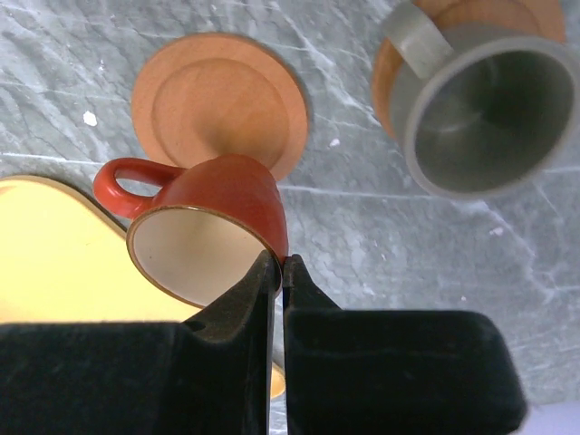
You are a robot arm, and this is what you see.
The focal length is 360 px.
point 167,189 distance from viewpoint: 13.6 cm
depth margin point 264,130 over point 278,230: 4.8 cm
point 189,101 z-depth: 17.6 cm
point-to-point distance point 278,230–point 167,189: 4.6 cm
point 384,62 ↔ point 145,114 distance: 12.0 cm
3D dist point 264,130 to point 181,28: 6.0 cm
